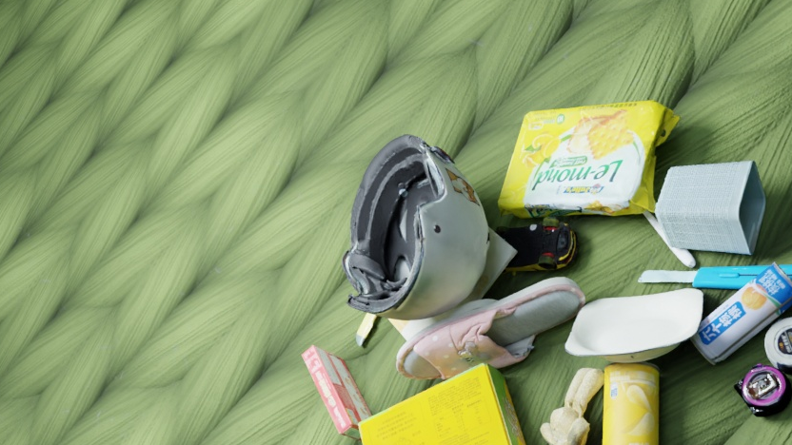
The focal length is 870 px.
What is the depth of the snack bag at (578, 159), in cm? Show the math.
Endpoints: (500, 210), (677, 117)
Real size ≈ 27.6 cm
Size in pixels = sqrt((677 - 500)^2 + (210 - 117)^2) = 200 px
Depth = focal length * real size / size in pixels = 870 * 27.6 / 200 = 120.1 cm
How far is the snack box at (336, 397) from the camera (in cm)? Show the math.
Endpoints: (314, 345), (360, 438)
Real size ≈ 15.1 cm
Size in pixels = sqrt((360 - 314)^2 + (438 - 345)^2) = 104 px
Depth = focal length * real size / size in pixels = 870 * 15.1 / 104 = 126.3 cm
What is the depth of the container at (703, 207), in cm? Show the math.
Endpoints: (655, 207), (765, 207)
Real size ≈ 13.8 cm
Size in pixels = 765 - 655 = 110 px
Depth = focal length * real size / size in pixels = 870 * 13.8 / 110 = 109.1 cm
